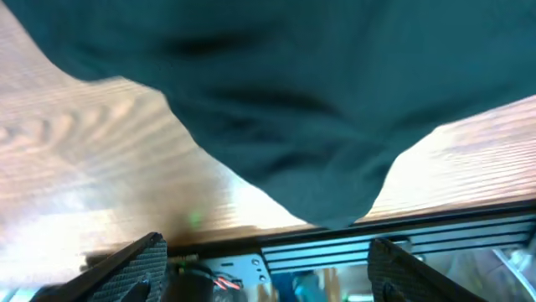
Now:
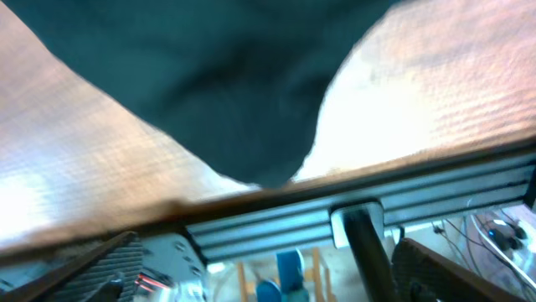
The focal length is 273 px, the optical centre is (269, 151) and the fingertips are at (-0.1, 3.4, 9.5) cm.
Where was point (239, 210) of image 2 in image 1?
[302, 238]
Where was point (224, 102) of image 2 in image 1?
[310, 175]
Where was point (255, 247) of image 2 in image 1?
[311, 263]
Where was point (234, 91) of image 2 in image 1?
[320, 170]
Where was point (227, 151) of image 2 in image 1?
[306, 205]
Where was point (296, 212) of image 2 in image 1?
[345, 243]
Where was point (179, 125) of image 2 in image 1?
[274, 185]
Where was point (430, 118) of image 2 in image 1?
[456, 183]
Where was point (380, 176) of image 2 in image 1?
[410, 220]
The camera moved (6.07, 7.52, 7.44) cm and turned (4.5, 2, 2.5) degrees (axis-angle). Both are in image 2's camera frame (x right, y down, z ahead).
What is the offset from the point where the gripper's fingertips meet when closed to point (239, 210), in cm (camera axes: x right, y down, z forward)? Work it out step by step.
Same point in image 1: (302, 238)
Lens distortion: small
With the camera's turn undone = (302, 238) rotated by (-4.5, -2, -2.5) degrees = (297, 261)
Shift in x = 297 − 239 = 58 px
Pixels from centre = 297 − 269 = 28 px
Depth = (focal length × move right − pixels from centre × move ahead) ÷ shift = (273 × 6.07 − 28 × 7.44) ÷ 58 = (1657.11 − 208.32) ÷ 58 = 1448.79 ÷ 58 = 25.0 cm
Right of the camera = (x − centre x) × depth ÷ focal length = (239 − 269) × 25.0 ÷ 273 = -2.7 cm
Down from the camera = (y − centre y) × depth ÷ focal length = (210 − 151) × 25.0 ÷ 273 = 5.4 cm
Offset = (right, down, depth) − fingertips = (-2.7, 5.4, 25.0) − (-0.1, 3.4, 9.5) = (-2.6, 2.0, 15.5) cm
Would the fingertips close on that exact spot? no
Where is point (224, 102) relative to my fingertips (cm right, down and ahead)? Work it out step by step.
Same point in image 1: (310, 175)
Lens distortion: small
With the camera's turn undone = (310, 175) rotated by (-4.5, -2, -2.5) degrees = (302, 195)
Shift in y = 195 − 102 = 93 px
Pixels from centre = 195 − 151 = 44 px
Depth = (focal length × move down − pixels from centre × move ahead) ÷ shift = (273 × 7.52 − 44 × 7.44) ÷ 93 = (2052.96 − 327.36) ÷ 93 = 1725.6 ÷ 93 = 18.6 cm
Right of the camera = (x − centre x) × depth ÷ focal length = (224 − 269) × 18.6 ÷ 273 = -3.1 cm
Down from the camera = (y − centre y) × depth ÷ focal length = (102 − 151) × 18.6 ÷ 273 = -3.3 cm
Offset = (right, down, depth) − fingertips = (-3.1, -3.3, 18.6) − (-0.1, 3.4, 9.5) = (-3.0, -6.7, 9.1) cm
Would the fingertips close on that exact spot? no
